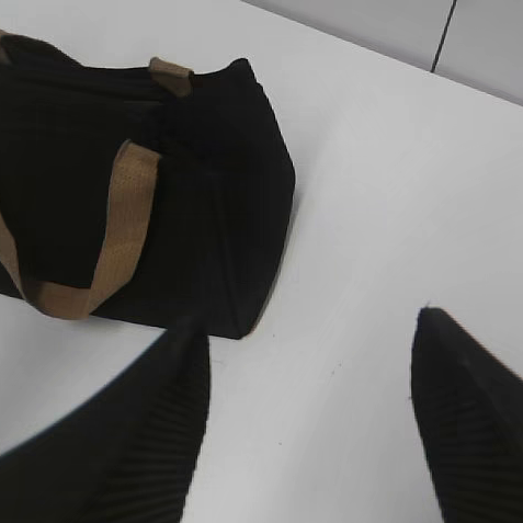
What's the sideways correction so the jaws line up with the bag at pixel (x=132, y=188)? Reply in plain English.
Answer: Estimate: 10.1 centimeters left.
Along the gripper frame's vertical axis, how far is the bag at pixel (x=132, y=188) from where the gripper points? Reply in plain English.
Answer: Go 2.7 centimeters down.
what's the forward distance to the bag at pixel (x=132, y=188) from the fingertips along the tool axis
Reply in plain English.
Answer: 20.1 centimeters in the pointing direction.
